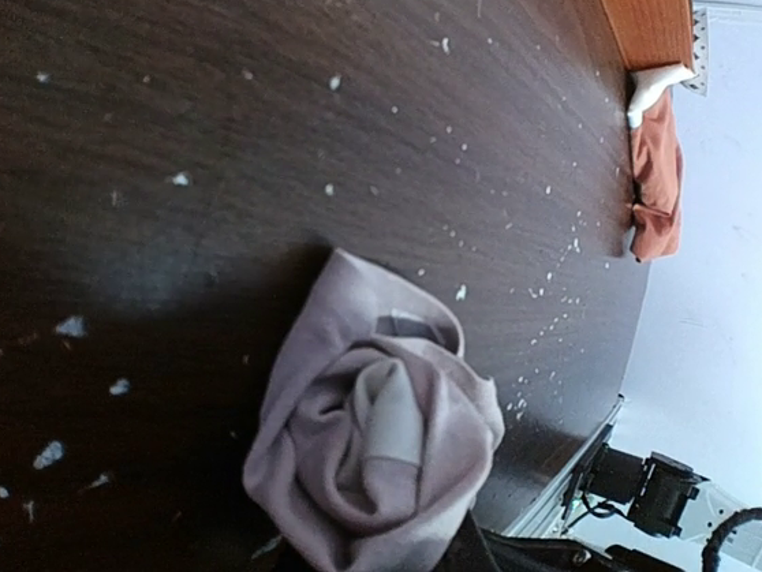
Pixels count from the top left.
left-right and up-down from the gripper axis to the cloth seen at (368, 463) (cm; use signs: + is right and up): 0, 3
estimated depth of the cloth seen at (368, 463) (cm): 7
